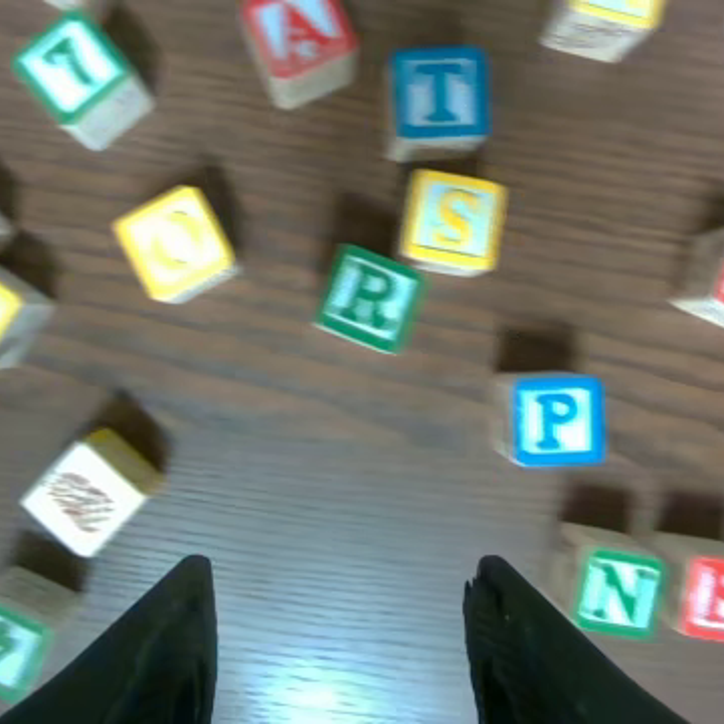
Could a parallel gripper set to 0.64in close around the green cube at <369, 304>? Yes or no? no
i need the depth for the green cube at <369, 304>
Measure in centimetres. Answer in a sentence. Seen from the camera, the green cube at <369, 304> lies at a depth of 22.2cm.
